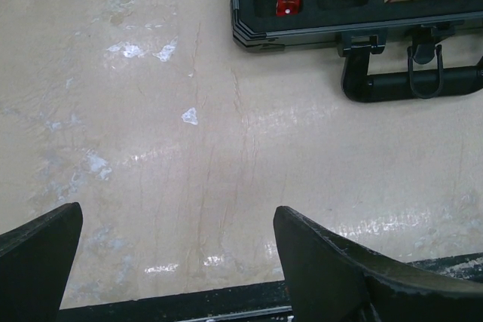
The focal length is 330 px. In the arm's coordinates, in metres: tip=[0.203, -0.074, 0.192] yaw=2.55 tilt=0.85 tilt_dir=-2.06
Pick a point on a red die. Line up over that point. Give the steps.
Red die: at (288, 6)
Where the gripper would land: (204, 181)
Offset right in the picture ~ 0.073 m
Offset up in the picture ~ 0.154 m
Picture right, in the arm's axes = (cos(yaw), sin(yaw)) = (cos(2.55), sin(2.55)) = (-0.830, 0.558)
Picture up, in the arm's axes = (-sin(yaw), cos(yaw)) = (-0.558, -0.830)
Move = offset right * picture right + offset up * picture up = 0.073 * (-0.830, 0.558) + 0.154 * (-0.558, -0.830) = (-0.147, -0.087) m
Goal = tip + move = (0.203, -0.074) + (-0.147, -0.087) = (0.056, -0.161) m
Length of the move = sqrt((-0.147)**2 + (-0.087)**2) = 0.171 m
Lined up to begin with (within 0.02 m)? 0.171 >= 0.02, so no
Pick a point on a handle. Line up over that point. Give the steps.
Handle: at (453, 81)
Where the gripper would land: (204, 181)
Offset right in the picture ~ 0.223 m
Offset up in the picture ~ 0.095 m
Picture right, in the arm's axes = (cos(yaw), sin(yaw)) = (cos(2.55), sin(2.55)) = (-0.830, 0.558)
Picture up, in the arm's axes = (-sin(yaw), cos(yaw)) = (-0.558, -0.830)
Move = offset right * picture right + offset up * picture up = 0.223 * (-0.830, 0.558) + 0.095 * (-0.558, -0.830) = (-0.238, 0.046) m
Goal = tip + move = (0.203, -0.074) + (-0.238, 0.046) = (-0.035, -0.028) m
Length of the move = sqrt((-0.238)**2 + 0.046**2) = 0.242 m
Lined up to begin with (within 0.02 m)? 0.242 >= 0.02, so no
